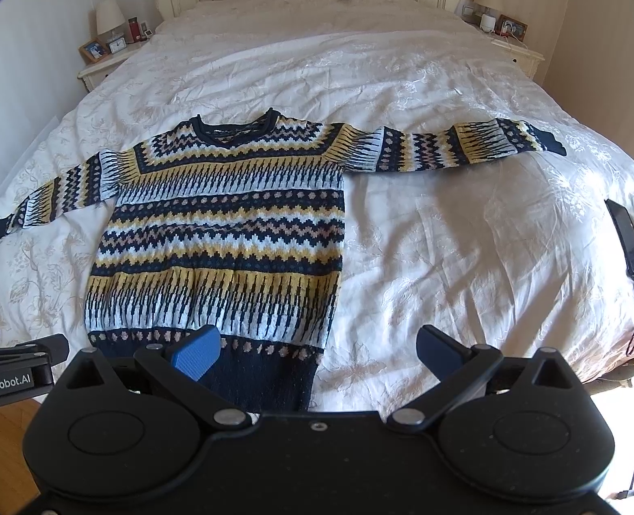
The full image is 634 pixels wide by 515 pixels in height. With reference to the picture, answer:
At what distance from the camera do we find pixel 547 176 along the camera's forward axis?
0.339 meters

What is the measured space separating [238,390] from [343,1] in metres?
1.584

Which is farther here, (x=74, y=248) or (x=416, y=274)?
(x=74, y=248)

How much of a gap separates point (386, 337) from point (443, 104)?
1.780 feet

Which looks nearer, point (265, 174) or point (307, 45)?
point (265, 174)

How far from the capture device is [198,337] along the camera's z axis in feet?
0.365

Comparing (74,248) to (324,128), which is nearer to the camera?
(74,248)

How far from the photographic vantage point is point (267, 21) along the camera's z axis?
998 millimetres

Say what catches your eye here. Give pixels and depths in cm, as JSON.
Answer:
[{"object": "bed", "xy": [459, 244], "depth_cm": 36.8}]

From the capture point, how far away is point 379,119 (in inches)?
21.38

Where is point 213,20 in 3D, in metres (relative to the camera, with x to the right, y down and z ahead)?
(-0.487, -1.106, 1.026)

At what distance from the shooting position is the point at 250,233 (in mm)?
390

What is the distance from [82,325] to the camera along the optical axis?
0.333 m

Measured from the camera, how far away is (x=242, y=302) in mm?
353

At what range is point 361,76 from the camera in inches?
26.16

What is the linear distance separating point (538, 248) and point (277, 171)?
39.8 centimetres

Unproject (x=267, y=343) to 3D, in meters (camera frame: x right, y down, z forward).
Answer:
(-0.057, 0.099, 0.335)

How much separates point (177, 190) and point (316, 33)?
86.8 cm
